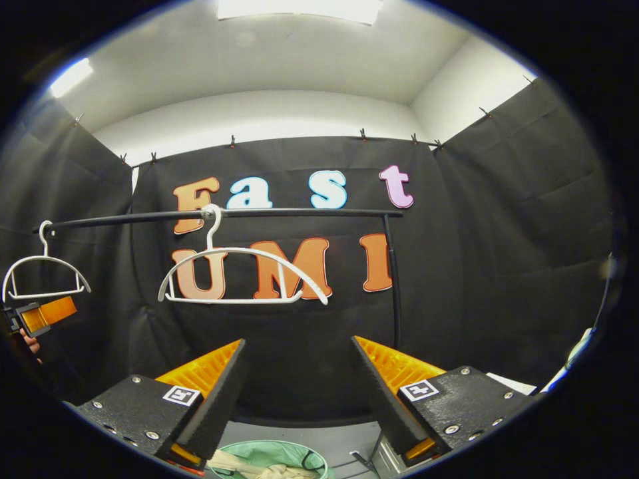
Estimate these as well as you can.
Query: Looking at this photo, would you say the rail at (x=266, y=213) is nearer to the camera than pixel (x=407, y=348)?
Result: Yes.
Query: Which has the lower depth value, pixel (x=268, y=307) or pixel (x=158, y=110)?
Result: pixel (x=268, y=307)
Query: How far off is pixel (x=255, y=183) from whoever took this picture? (Unit: centimeters)
Result: 103.3
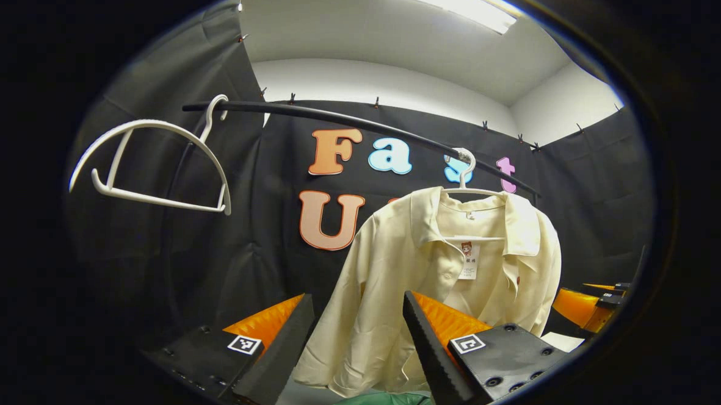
Query: Looking at this photo, would you say the paper tag at (x=469, y=260) is nearer to the camera than pixel (x=282, y=135)?
Result: Yes.
Query: Which has the lower depth value, the black rail at (x=359, y=124) or the cream shirt at (x=450, y=277)?
Result: cream shirt
Query: How far off is pixel (x=366, y=171) from whoever took this picture? (Unit: centimeters)
Result: 93.0
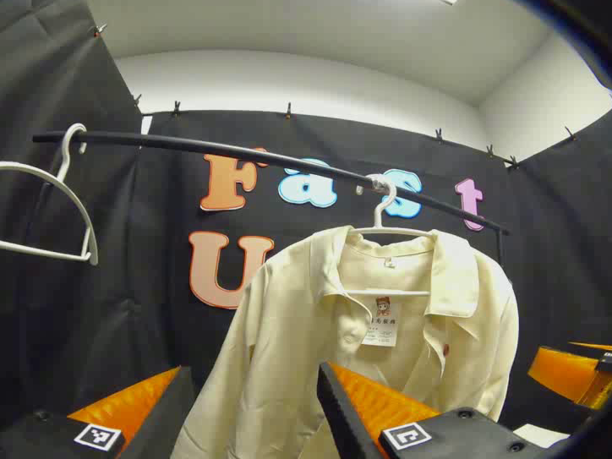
Query: Looking at this photo, would you say the black rail at (x=256, y=156) is nearer to the camera than the cream shirt at (x=357, y=344)?
Result: No.
Query: Which has the lower depth value, pixel (x=167, y=75) or pixel (x=379, y=344)?
Result: pixel (x=379, y=344)
Query: How far off is pixel (x=418, y=305) from whoever took this picture? (Unit: centimeters)
Result: 31.6
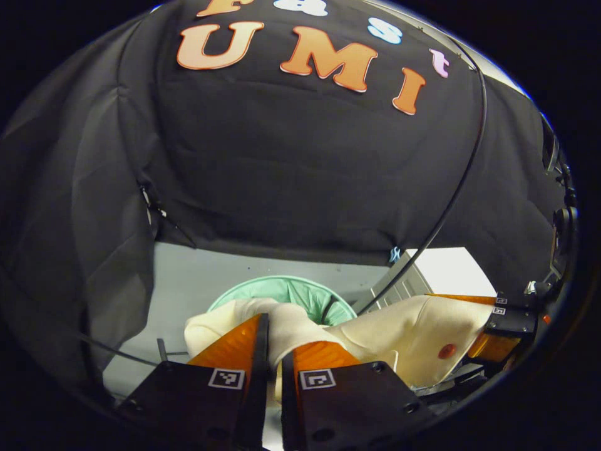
Query: Looking at this photo, would you say pixel (x=164, y=316) is nearer to the camera than pixel (x=252, y=374)?
Result: No.
Query: Which has the lower depth value, pixel (x=350, y=238) or pixel (x=311, y=134)?
Result: pixel (x=311, y=134)
Query: How far off is pixel (x=299, y=142) from whoever took this picture? (Unit: centimeters)
Result: 70.6
